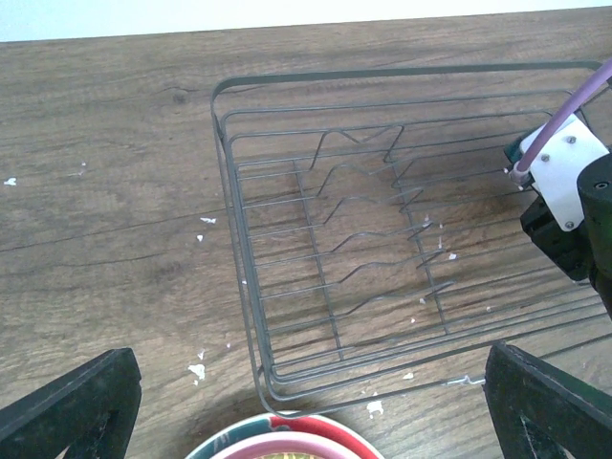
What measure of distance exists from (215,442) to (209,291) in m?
0.13

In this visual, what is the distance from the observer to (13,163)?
0.35 meters

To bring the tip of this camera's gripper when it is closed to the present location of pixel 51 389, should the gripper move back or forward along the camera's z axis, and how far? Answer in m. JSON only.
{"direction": "back", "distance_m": 0.026}

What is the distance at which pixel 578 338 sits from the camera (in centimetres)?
40.4

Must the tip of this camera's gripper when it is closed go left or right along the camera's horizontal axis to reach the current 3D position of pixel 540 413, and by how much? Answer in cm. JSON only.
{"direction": "right", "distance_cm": 4.5}

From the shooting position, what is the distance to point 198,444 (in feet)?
1.01

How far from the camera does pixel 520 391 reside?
0.259ft

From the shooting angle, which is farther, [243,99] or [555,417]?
[243,99]

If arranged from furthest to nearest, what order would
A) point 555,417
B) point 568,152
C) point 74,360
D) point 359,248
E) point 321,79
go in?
point 321,79, point 359,248, point 74,360, point 568,152, point 555,417

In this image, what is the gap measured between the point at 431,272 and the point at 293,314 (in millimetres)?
155

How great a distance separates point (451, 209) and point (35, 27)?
48.5cm

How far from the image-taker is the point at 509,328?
1.290 ft

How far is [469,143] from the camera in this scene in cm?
46.1

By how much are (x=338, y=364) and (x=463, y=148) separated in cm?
29.7

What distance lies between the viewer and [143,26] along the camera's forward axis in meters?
0.42

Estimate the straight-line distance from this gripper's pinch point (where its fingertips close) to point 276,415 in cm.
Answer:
23.6

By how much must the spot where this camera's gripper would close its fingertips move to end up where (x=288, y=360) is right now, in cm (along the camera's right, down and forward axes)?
(-2.0, 8.3, 24.8)

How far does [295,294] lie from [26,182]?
0.28 m

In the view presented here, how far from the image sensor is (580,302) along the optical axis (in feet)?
1.38

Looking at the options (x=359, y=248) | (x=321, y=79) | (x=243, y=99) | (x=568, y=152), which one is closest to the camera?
(x=568, y=152)

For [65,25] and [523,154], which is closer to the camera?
[523,154]

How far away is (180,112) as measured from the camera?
0.40m

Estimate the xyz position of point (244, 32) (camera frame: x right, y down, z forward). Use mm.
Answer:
(-79, -242, 451)

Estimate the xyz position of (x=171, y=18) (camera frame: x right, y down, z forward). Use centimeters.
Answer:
(-15.5, -24.0, 41.6)

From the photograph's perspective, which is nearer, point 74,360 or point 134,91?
point 74,360

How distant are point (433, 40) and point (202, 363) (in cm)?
49.2

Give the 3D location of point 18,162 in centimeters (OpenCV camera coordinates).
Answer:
(-27.8, -6.8, 35.4)
